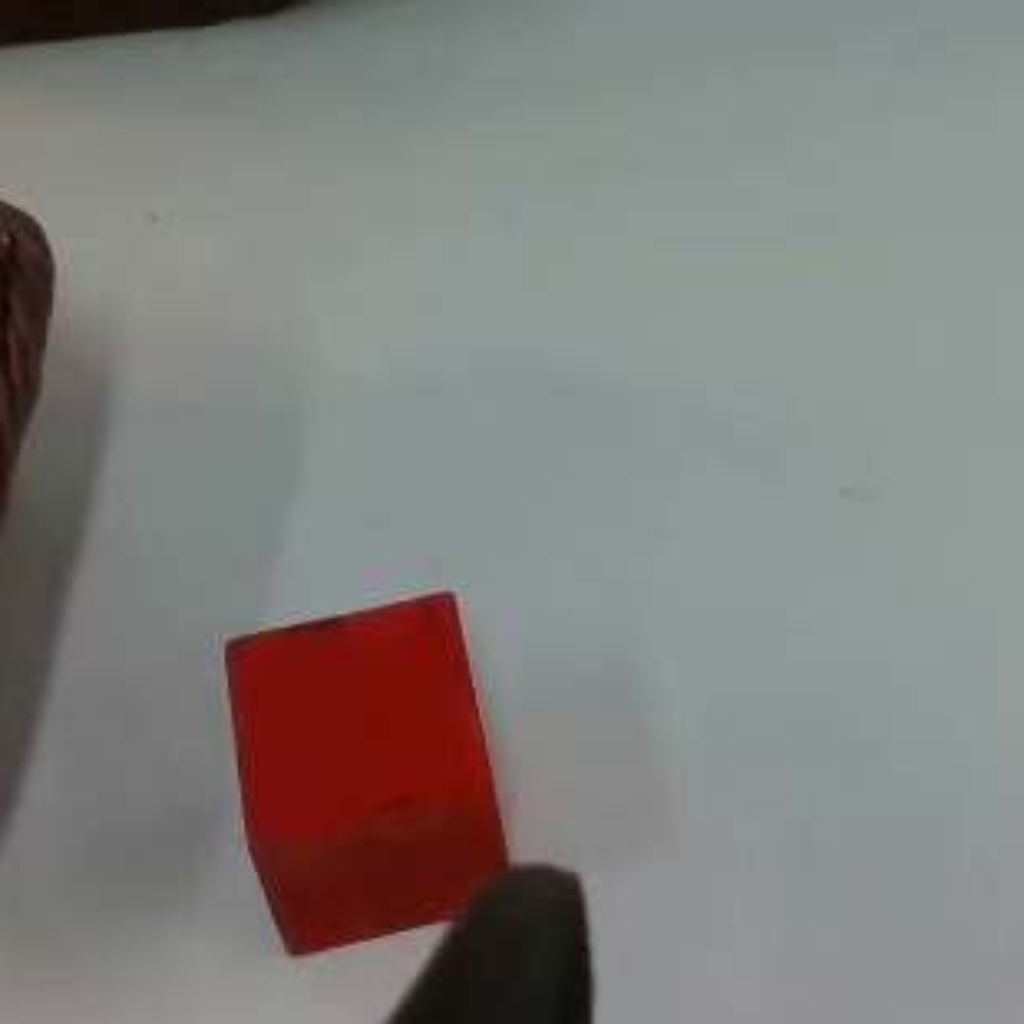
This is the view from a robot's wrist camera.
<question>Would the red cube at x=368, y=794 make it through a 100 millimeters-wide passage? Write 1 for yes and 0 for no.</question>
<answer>1</answer>
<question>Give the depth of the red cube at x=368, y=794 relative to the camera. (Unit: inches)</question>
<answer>15.3 inches.</answer>
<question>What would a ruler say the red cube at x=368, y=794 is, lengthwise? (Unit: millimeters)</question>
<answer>66 millimeters.</answer>
